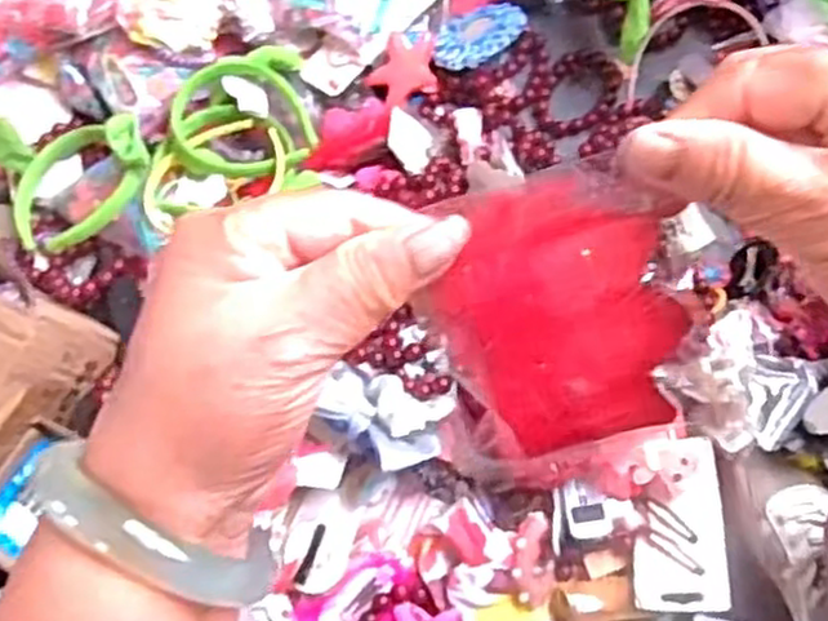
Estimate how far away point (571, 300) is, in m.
0.27
